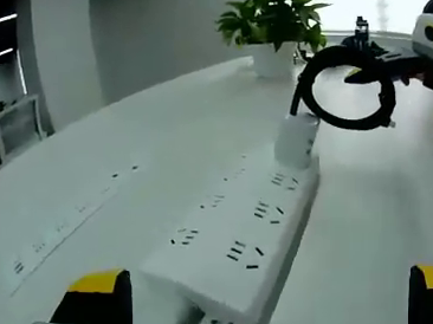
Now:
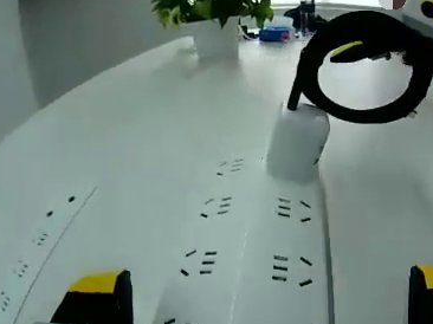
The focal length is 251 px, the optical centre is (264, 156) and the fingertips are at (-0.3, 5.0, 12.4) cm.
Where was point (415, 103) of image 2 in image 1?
[390, 110]
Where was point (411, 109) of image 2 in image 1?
[388, 120]
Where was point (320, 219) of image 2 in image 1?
[303, 200]
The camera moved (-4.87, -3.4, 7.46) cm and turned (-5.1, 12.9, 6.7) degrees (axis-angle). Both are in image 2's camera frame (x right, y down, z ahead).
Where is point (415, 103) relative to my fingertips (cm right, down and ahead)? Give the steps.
Match in image 1: (390, 110)
Lens distortion: too large to triangulate
Estimated depth ≈ 16.0 cm
Right of the camera ≈ 11.3 cm
Down from the camera ≈ -3.9 cm
From the fingertips = (right, down, depth) - fingertips = (11.3, -3.9, 16.0) - (-0.3, 5.0, 12.4) = (11.6, -8.9, 3.6) cm
Between the fingers? no
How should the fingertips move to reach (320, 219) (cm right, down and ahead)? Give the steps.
Match in image 1: (303, 200)
Lens distortion: small
With the camera's turn undone = (303, 200) rotated by (5.1, -12.9, -6.7) degrees = (250, 175)
Shift in x = 250 - 320 = -70 px
Pixels from centre = 250 - 264 = -14 px
Depth = (focal length * move right - pixels from centre * move ahead) / shift = (251 * (-4.87) - (-14) * 7.46) / (-70) = (-1222.37 - (-104.44)) / (-70) = -1117.93 / (-70) = 16.0 cm
Right of the camera ≈ 3.7 cm
Down from the camera ≈ 4.2 cm
From the fingertips = (right, down, depth) - fingertips = (3.7, 4.2, 16.0) - (-0.3, 5.0, 12.4) = (4.0, -0.8, 3.6) cm
Between the fingers? no
